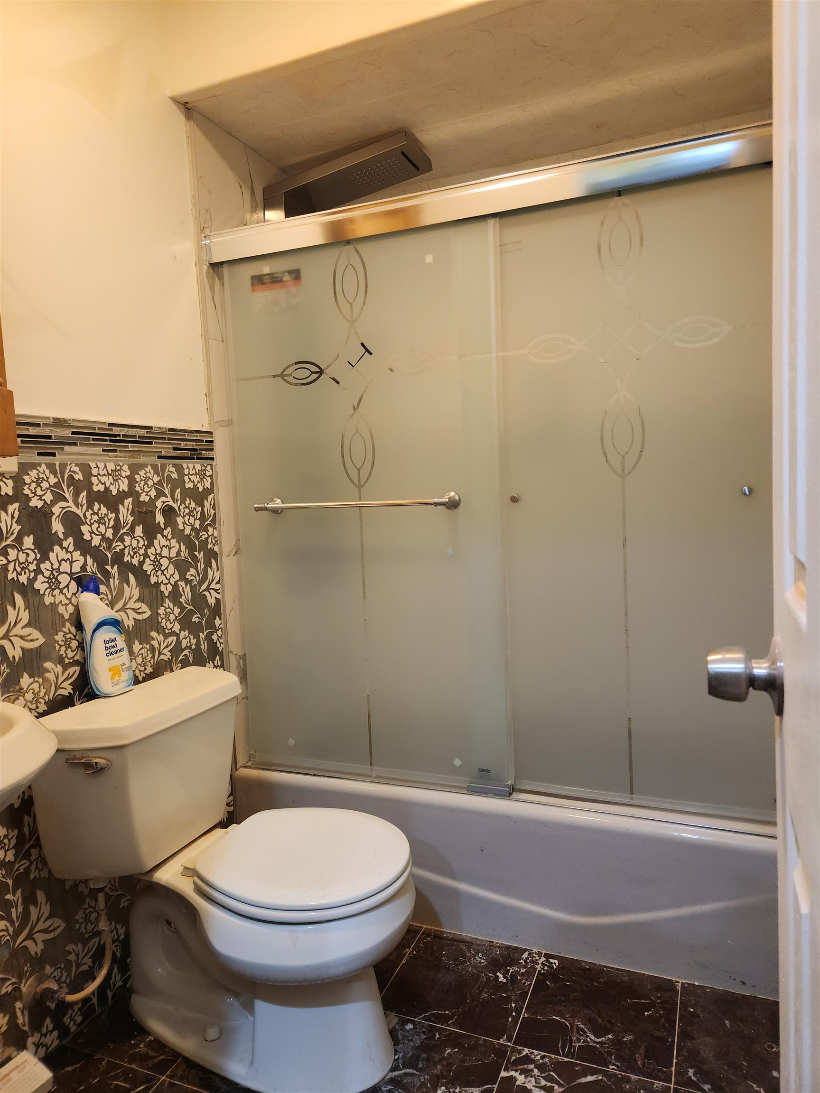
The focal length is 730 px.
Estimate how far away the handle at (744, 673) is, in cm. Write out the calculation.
Edges: (707, 677), (783, 677)
True size: about 6.9 cm
Apparent size = 783 - 707 = 76 px
Depth = focal length * true size / apparent size = 730 * 6.9 / 76 = 66.3 cm
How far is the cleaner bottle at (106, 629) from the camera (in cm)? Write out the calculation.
Edges: (90, 575), (114, 695)
True size: about 25.7 cm
Apparent size = sqrt((114 - 90)^2 + (695 - 575)^2) = 122 px
Depth = focal length * true size / apparent size = 730 * 25.7 / 122 = 153.8 cm
